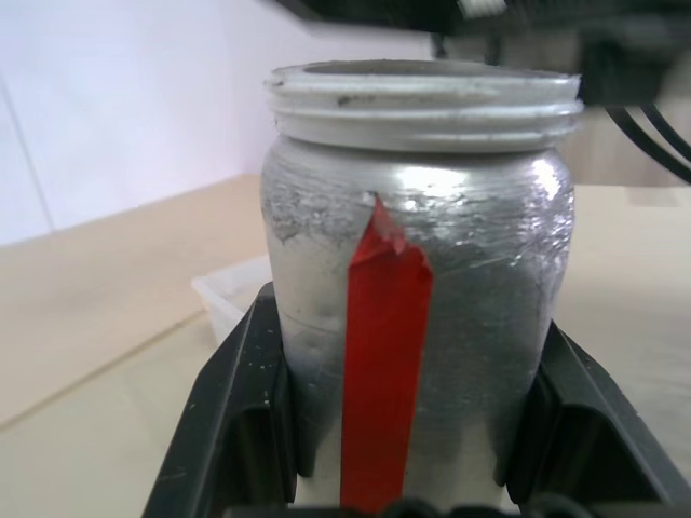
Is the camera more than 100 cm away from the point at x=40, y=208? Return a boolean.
False

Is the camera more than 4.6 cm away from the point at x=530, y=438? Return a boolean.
True

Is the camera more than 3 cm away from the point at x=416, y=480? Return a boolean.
True

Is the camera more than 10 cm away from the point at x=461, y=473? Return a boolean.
False

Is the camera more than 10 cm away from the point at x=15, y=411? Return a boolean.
True

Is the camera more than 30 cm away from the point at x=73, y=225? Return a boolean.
True

